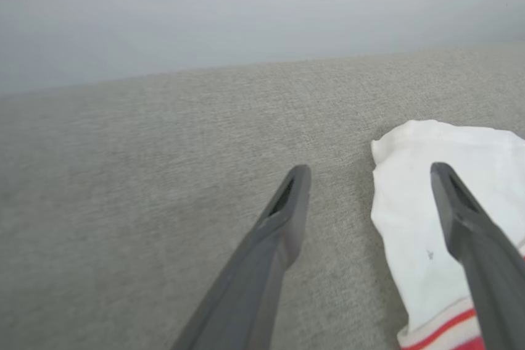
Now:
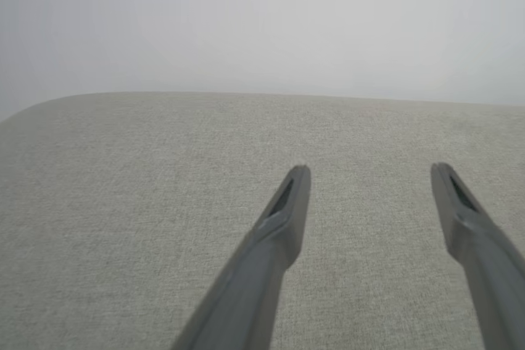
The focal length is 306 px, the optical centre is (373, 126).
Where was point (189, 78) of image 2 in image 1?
[44, 48]
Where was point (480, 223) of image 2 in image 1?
on the gripper
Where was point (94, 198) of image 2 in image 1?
out of view
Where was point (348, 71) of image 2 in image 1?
[339, 24]
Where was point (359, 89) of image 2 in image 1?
[353, 49]
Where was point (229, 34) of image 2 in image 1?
out of view
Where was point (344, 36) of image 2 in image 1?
out of view
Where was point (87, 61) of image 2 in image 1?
out of view
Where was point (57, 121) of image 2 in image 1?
out of view
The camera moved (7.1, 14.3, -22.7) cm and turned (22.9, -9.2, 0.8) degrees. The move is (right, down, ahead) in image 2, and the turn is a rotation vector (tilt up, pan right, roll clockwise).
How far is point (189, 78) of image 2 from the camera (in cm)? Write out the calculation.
Match in image 1: (44, 48)
Lens distortion: too large to triangulate
Depth by eye ≈ 56.3 cm
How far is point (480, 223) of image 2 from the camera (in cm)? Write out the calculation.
Match in image 1: it moves with the camera, so can't triangulate
Depth by eye ≈ 7.5 cm
